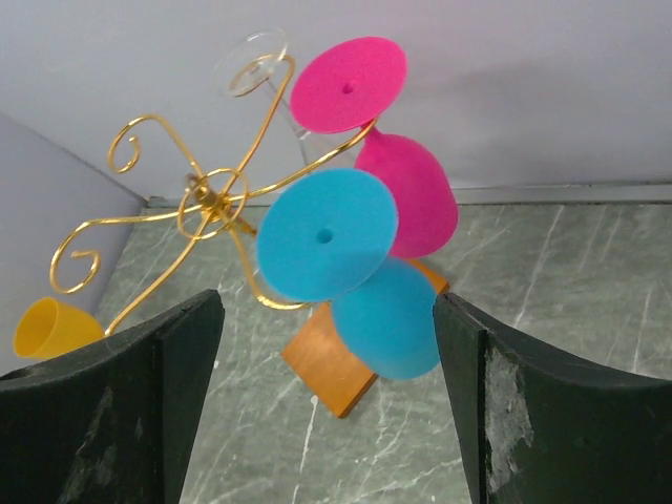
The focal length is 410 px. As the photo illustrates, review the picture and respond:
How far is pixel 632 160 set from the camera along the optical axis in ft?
1.523

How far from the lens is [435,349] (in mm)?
295

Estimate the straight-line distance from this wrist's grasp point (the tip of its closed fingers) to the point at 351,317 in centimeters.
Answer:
12.1

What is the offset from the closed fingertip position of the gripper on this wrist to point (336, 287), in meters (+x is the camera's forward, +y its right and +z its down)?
(0.040, 0.000, 0.001)

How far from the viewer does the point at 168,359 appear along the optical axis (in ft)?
0.331

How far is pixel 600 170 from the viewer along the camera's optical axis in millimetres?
494

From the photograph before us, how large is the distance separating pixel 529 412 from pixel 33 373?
9.1cm

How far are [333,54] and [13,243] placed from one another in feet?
2.279

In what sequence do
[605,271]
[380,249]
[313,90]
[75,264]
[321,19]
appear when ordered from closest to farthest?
[380,249], [313,90], [321,19], [605,271], [75,264]

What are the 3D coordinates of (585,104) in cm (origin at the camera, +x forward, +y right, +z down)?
(40.8, 24.1, -14.4)

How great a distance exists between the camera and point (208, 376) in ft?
0.443

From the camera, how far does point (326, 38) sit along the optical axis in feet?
1.321

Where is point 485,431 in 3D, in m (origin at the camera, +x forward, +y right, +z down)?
(0.103, 0.035, 0.046)

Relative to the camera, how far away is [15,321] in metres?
0.685

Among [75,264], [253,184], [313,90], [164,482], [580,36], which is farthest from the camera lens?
[75,264]

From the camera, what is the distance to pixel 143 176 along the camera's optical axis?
788 mm

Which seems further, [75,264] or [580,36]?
[75,264]

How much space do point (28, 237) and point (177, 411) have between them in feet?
2.544

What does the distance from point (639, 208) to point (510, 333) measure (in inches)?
18.92

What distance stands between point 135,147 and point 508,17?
321 millimetres

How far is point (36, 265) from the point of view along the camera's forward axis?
0.711 metres

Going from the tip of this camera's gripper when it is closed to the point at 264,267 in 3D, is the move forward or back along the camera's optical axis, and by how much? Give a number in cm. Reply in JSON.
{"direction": "forward", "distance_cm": 5.8}

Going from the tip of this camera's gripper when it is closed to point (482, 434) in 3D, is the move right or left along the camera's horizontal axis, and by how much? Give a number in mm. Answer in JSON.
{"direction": "right", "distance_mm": 38}

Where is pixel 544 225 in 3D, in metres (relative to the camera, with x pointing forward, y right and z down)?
(0.508, 0.248, -0.029)

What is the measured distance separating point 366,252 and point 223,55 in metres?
0.364

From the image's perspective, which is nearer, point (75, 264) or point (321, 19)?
point (321, 19)

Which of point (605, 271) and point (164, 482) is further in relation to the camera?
point (605, 271)
